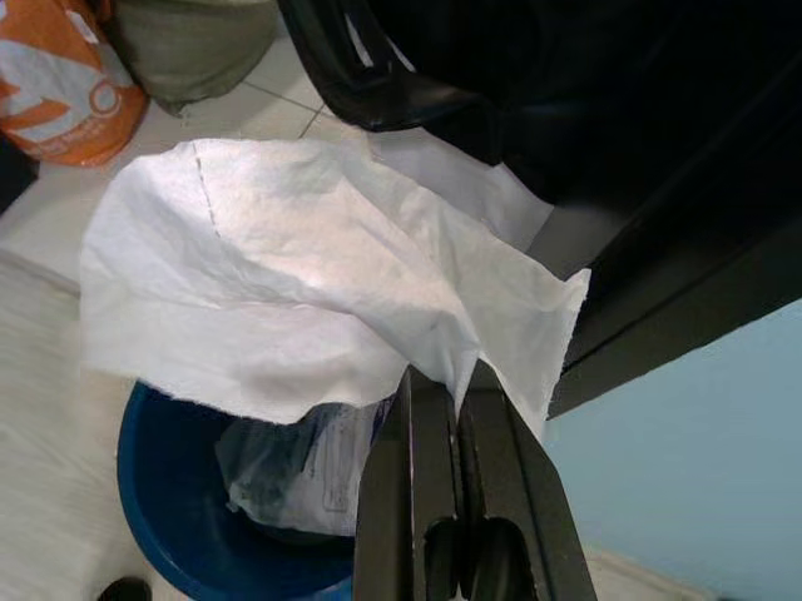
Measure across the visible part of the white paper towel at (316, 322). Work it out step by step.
True size ≈ 6.6 cm
Edge pixels: (286, 422), (368, 159)
Size in pixels = √((368 - 286)² + (422 - 159)²) = 275 px
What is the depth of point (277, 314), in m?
0.118
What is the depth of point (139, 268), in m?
0.130
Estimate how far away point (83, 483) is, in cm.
69.9
